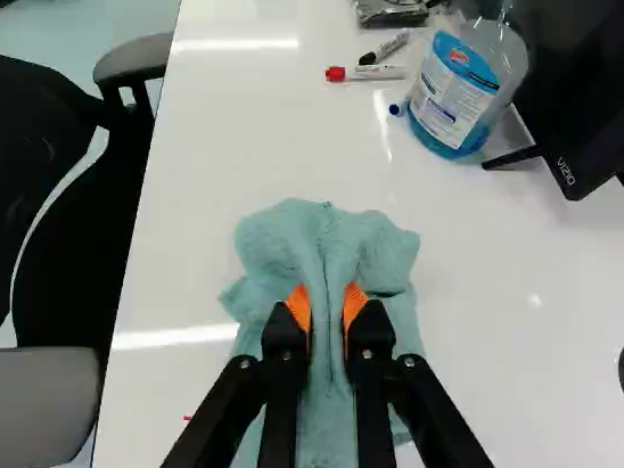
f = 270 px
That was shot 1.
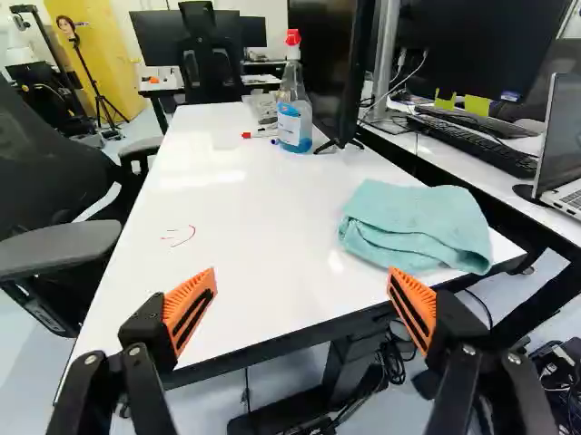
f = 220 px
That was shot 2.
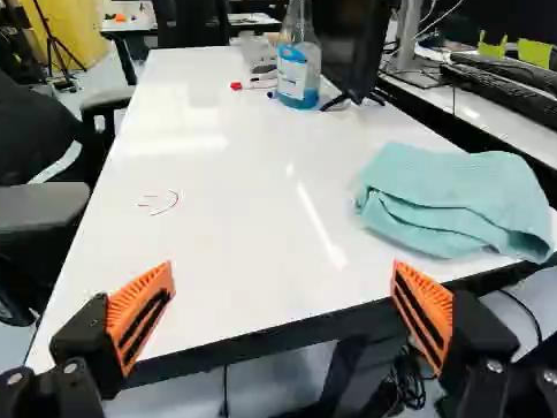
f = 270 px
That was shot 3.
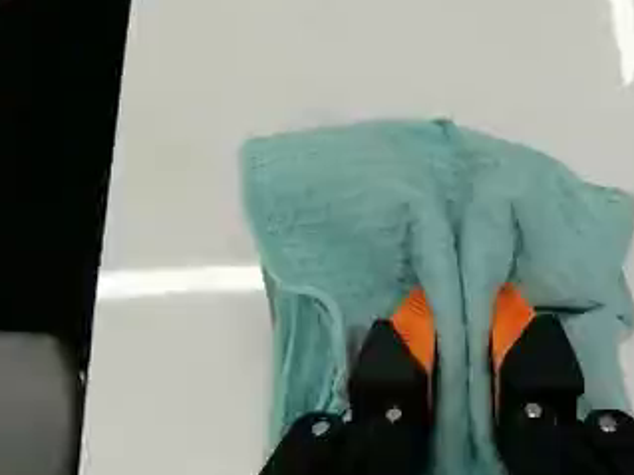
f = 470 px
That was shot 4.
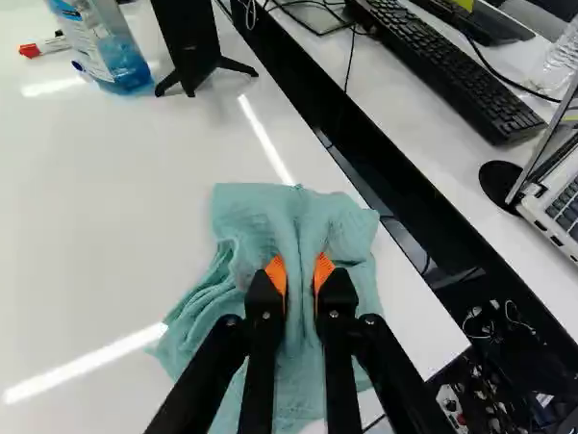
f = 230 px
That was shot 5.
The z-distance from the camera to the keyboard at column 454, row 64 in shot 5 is 37 centimetres.
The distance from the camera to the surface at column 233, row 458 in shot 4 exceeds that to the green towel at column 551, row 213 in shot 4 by 5 centimetres.
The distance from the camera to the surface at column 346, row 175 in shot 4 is 18 centimetres.
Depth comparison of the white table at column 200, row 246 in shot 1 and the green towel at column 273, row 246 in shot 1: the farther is the white table.
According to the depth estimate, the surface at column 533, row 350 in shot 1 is 24 centimetres from the camera.
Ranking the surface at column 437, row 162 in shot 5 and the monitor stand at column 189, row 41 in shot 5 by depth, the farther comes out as the surface at column 437, row 162 in shot 5.
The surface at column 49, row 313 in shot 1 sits 47 centimetres from the camera.
